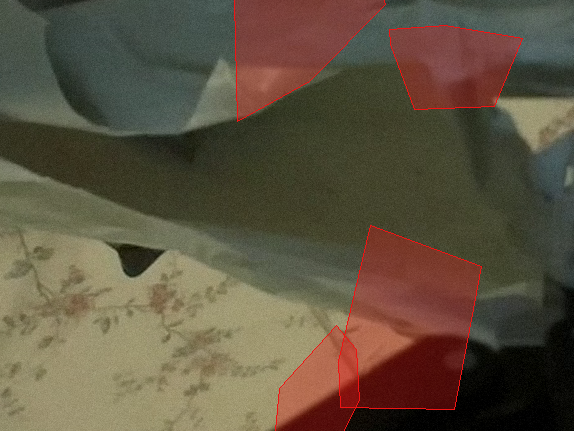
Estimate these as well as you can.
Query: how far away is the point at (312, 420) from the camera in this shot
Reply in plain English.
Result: Depth: 10.9 centimeters.
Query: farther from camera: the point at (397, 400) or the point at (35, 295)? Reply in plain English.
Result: The point at (35, 295) is the farther one.
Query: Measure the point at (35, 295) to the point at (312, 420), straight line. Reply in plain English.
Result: About 48.0 centimeters, straight-line.
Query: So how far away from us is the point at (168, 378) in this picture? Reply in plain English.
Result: The depth is 64.6 centimeters.
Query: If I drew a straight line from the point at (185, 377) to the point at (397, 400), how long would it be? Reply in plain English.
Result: About 55.3 centimeters apart.
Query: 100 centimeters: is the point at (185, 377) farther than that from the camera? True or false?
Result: False
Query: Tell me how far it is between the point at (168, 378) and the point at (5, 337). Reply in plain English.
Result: I get 11.6 centimeters.
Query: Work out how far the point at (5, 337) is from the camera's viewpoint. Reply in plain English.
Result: 57.9 centimeters, roughly.
